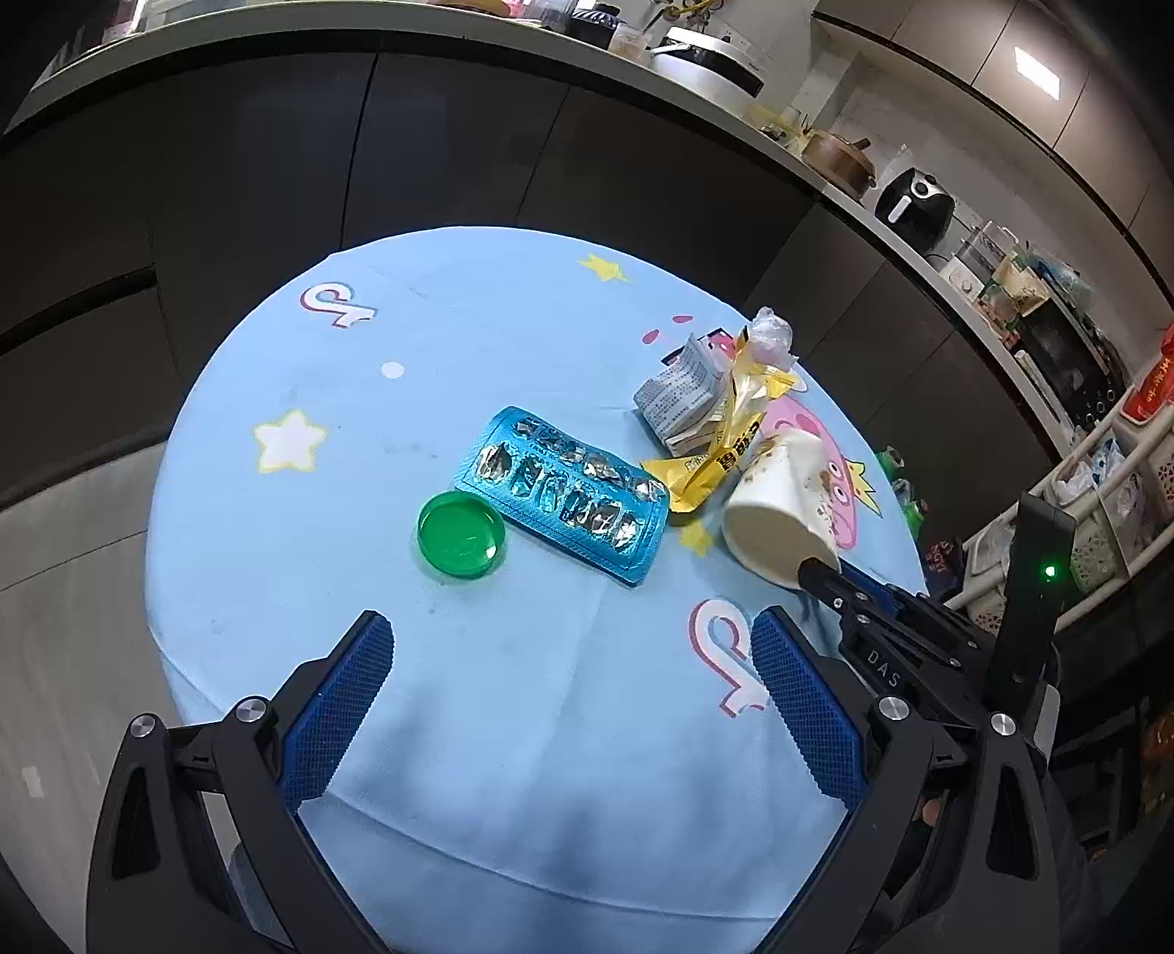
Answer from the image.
Who's farther from the camera here, the green lid or the yellow wrapper near (690, 478)?
[A] the green lid [B] the yellow wrapper
Answer: B
So which is further, the blue packet or the light blue cartoon cloth?
[A] the blue packet [B] the light blue cartoon cloth
Answer: A
Please estimate the real-world length of the blue packet, taking its longest visible dimension.
[A] 2.7 cm [B] 5.1 cm [C] 9.7 cm [D] 18.4 cm
Answer: C
The green lid width?
[A] 1.9 cm [B] 3.7 cm
Answer: B
